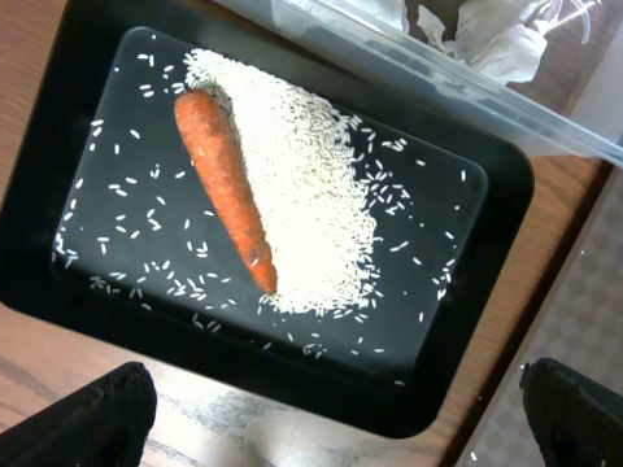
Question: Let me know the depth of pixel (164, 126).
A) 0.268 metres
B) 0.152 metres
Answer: A

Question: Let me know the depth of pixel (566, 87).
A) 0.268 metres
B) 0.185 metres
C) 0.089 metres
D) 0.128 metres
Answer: A

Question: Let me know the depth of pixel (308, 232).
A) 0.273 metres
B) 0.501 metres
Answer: A

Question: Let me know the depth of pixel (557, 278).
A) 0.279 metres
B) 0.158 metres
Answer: A

